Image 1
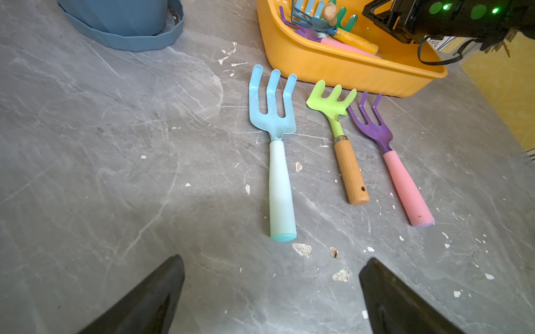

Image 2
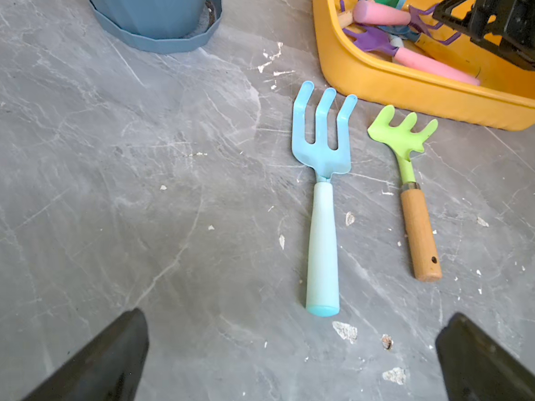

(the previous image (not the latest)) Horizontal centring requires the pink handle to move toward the left.
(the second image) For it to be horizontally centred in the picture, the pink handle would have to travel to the left.
